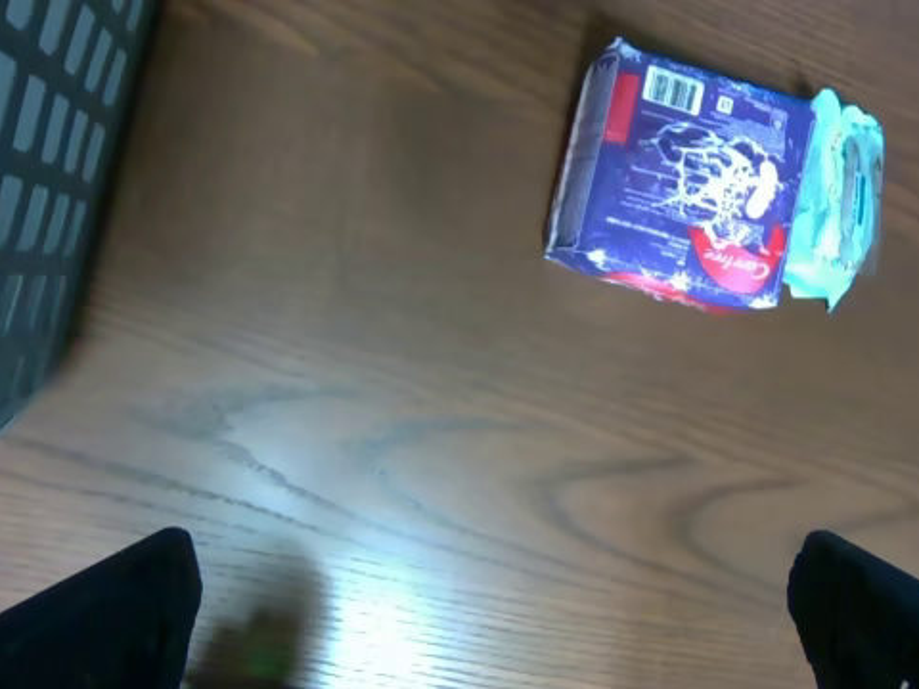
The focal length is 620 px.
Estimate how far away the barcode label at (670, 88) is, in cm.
33.1
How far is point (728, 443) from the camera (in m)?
0.411
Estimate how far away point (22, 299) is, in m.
0.253
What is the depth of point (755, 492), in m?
0.418
